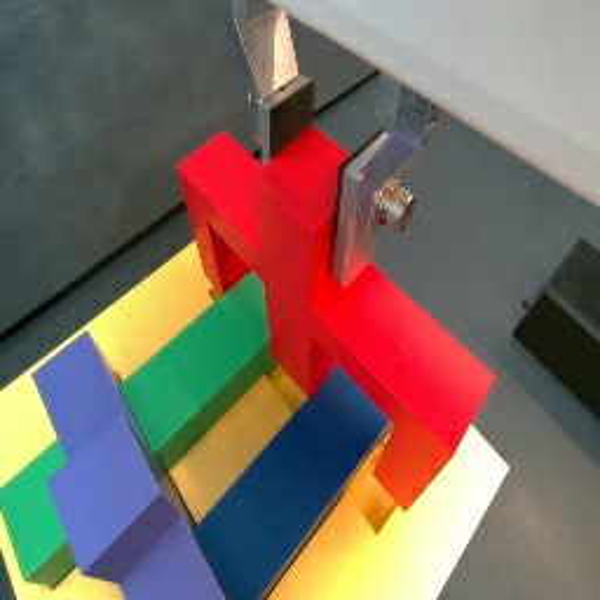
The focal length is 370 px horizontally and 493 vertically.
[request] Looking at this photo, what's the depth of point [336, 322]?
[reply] Estimated at 153mm.
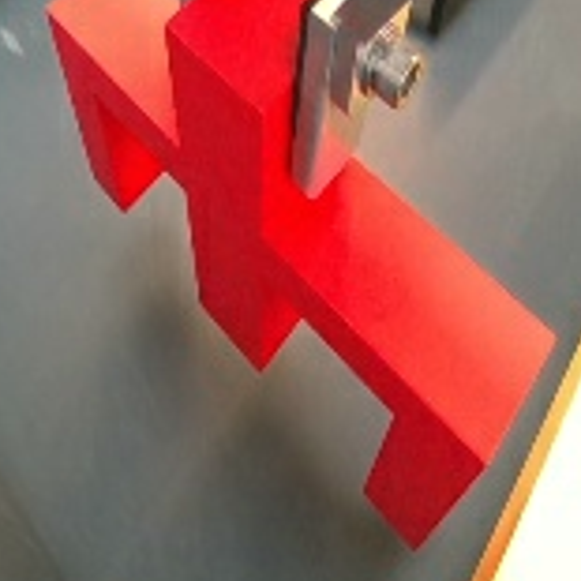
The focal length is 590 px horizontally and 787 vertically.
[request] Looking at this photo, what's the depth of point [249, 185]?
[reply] Estimated at 148mm.
